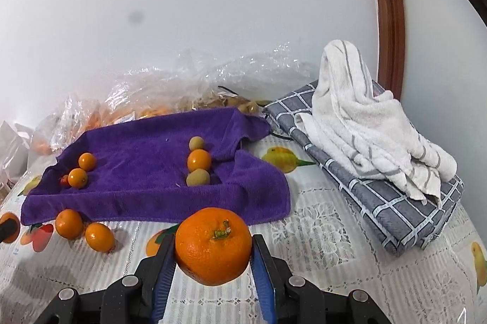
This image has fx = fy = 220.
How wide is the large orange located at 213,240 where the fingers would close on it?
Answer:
Something like 0.037 m.
